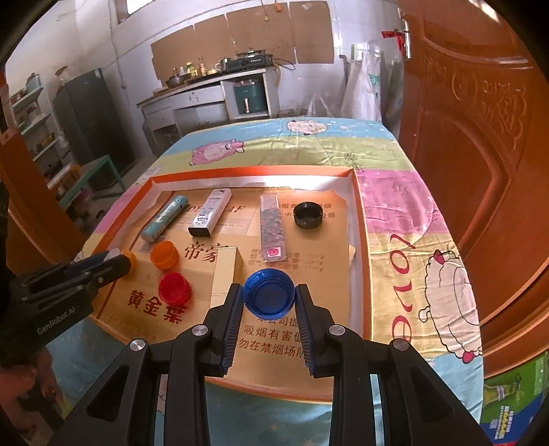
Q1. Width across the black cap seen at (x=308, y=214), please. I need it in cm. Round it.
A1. Approximately 3 cm.

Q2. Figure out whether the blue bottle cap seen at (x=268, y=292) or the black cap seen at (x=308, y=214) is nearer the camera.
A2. Pretty sure it's the blue bottle cap.

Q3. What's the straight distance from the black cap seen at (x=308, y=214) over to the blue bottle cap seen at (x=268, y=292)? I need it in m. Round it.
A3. Roughly 0.11 m.

